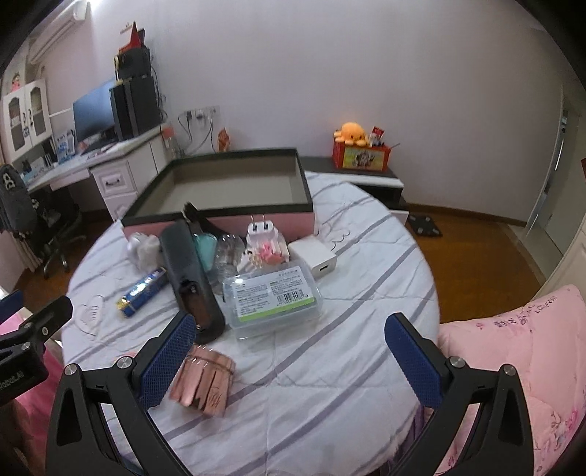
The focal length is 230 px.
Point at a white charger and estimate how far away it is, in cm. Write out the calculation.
Location: (317, 258)
Endpoints: (295, 240), (332, 270)
Apparent size = √((332 − 295)² + (270 − 240)²) = 48 px
True size ≈ 5.9 cm
Distance = focal length × true size ÷ apparent size = 230 × 5.9 ÷ 48 = 28.3 cm
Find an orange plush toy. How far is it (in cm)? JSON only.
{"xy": [352, 134], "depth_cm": 113.5}
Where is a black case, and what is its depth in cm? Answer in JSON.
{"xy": [190, 282], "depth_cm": 22.0}
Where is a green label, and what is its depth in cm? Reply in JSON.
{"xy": [273, 300], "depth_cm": 20.5}
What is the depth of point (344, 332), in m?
0.21
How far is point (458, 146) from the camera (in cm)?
126.6
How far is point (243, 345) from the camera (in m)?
0.20
